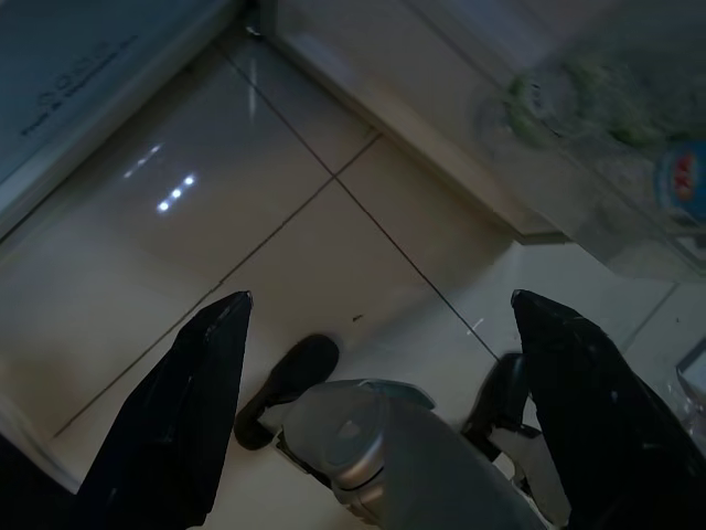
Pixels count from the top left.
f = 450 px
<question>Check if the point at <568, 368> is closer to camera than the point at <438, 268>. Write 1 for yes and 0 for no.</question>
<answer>1</answer>
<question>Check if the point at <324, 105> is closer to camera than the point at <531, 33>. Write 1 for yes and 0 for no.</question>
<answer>0</answer>
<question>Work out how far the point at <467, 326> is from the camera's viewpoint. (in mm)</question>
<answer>736</answer>
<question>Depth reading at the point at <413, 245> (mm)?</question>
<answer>713</answer>
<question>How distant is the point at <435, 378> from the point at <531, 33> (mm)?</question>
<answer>546</answer>
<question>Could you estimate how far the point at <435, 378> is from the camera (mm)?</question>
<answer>720</answer>
